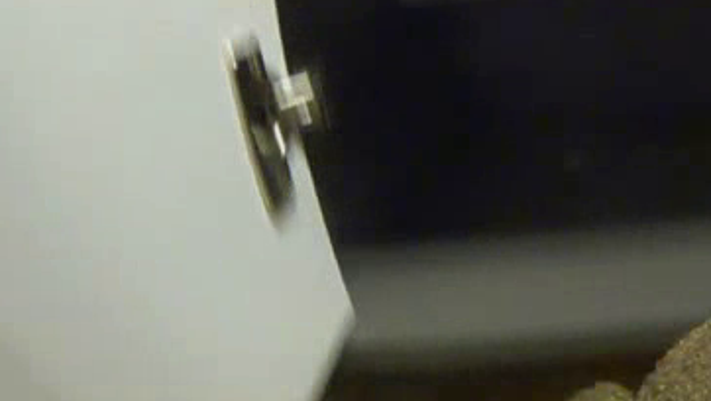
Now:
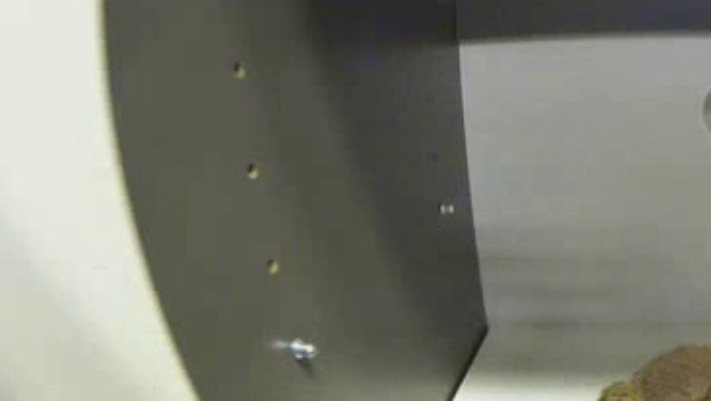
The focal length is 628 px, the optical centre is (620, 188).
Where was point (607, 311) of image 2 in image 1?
out of view
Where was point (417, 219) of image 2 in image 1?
out of view
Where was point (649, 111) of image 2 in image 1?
out of view
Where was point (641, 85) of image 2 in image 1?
out of view
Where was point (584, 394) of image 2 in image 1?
out of view
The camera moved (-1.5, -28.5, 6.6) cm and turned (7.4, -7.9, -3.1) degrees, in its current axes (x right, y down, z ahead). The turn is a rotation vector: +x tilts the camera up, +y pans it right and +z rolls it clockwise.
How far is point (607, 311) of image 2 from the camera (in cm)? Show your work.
In image 1: out of view, so can't triangulate
Depth ≈ 40.0 cm
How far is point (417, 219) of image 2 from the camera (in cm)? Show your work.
In image 1: out of view, so can't triangulate
Depth ≈ 28.3 cm
